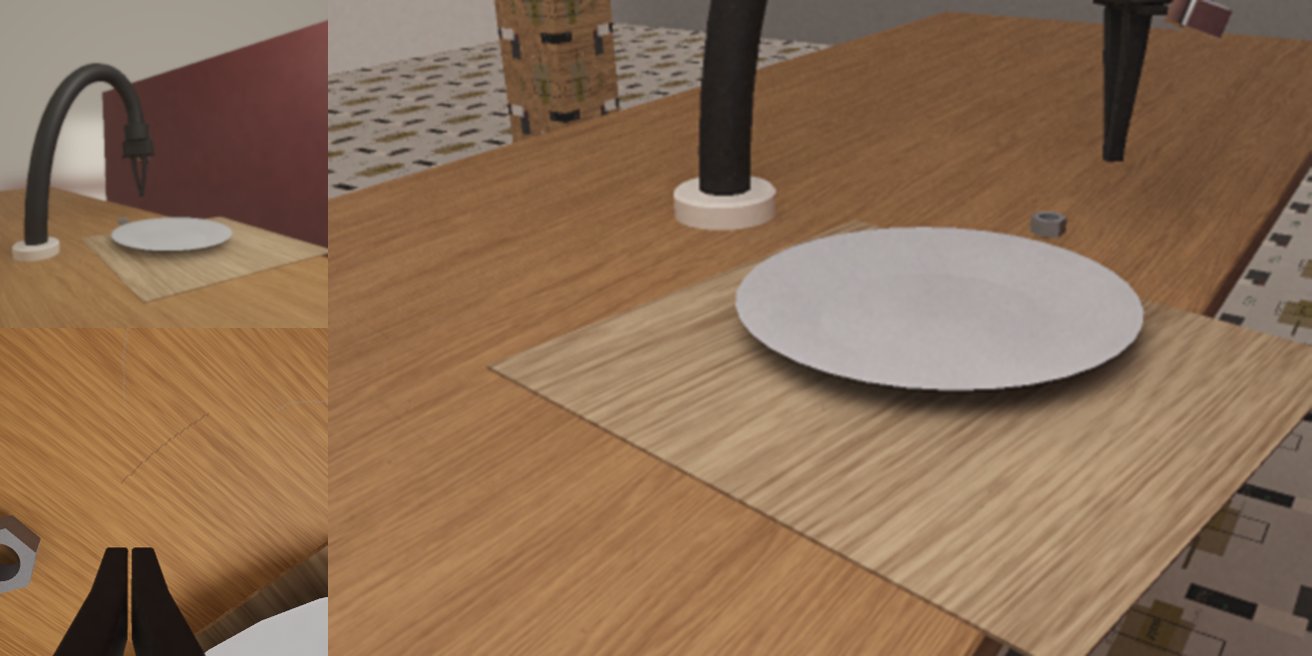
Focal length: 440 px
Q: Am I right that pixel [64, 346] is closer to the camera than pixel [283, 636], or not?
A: yes
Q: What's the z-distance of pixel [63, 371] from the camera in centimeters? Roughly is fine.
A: 16 centimetres
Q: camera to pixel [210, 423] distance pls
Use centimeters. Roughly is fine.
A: 17 centimetres
